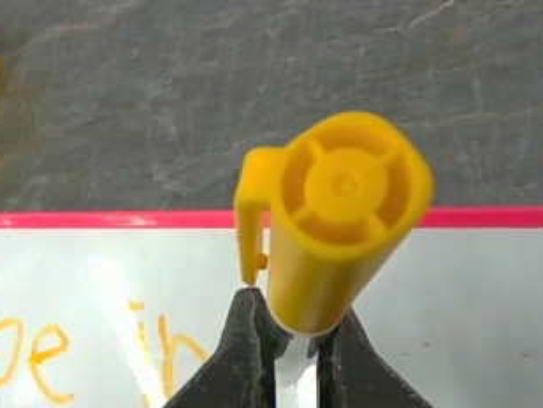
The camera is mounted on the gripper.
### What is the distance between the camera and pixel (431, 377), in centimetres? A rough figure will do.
Looks like 19 centimetres.

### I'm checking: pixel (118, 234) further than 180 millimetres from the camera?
yep

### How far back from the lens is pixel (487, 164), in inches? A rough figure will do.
Estimated at 16 inches.

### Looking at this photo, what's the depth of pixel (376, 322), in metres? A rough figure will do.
0.20 metres or so.

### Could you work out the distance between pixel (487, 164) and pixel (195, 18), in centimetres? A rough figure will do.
About 30 centimetres, straight-line.

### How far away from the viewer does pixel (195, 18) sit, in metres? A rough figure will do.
Somewhere near 0.59 metres.

